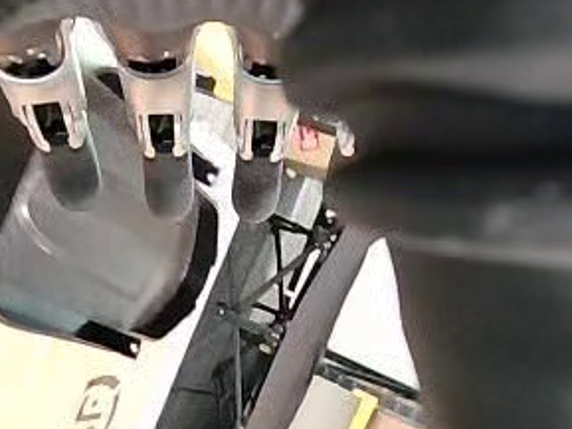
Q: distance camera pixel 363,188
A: 5.8 centimetres.
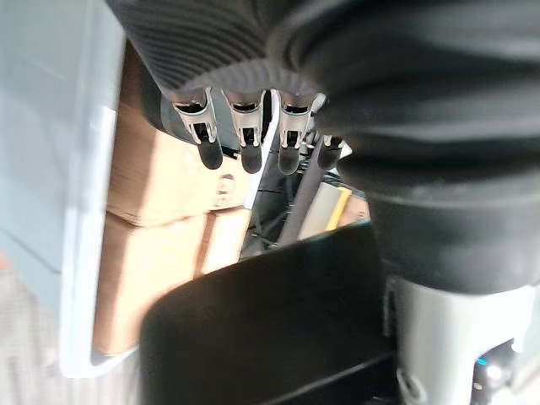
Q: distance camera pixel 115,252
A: 33.5 centimetres.
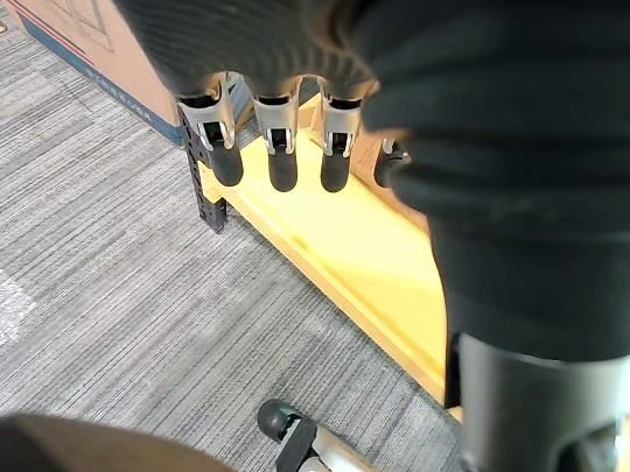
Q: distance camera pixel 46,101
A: 71.8 centimetres.
